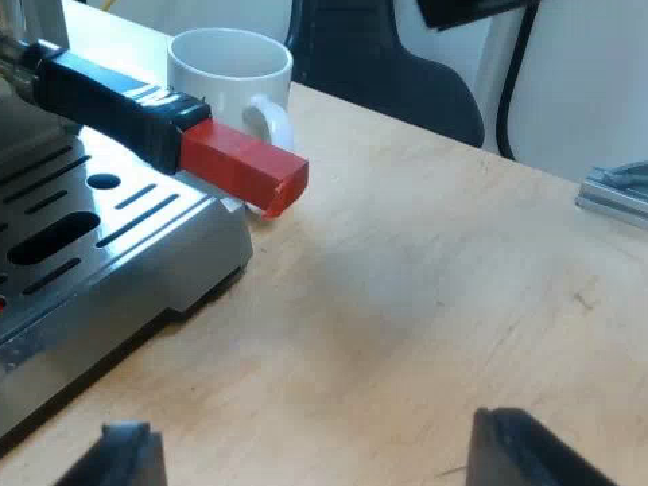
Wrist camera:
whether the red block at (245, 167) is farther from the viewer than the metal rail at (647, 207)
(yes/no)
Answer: No.
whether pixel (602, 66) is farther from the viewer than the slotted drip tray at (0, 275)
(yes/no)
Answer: Yes.
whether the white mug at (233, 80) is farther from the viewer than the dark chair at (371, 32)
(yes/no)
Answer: No.
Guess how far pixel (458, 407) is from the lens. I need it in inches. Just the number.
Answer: 17.0
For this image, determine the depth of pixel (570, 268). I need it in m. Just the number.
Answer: 0.555
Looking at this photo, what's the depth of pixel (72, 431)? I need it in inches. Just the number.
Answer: 15.0
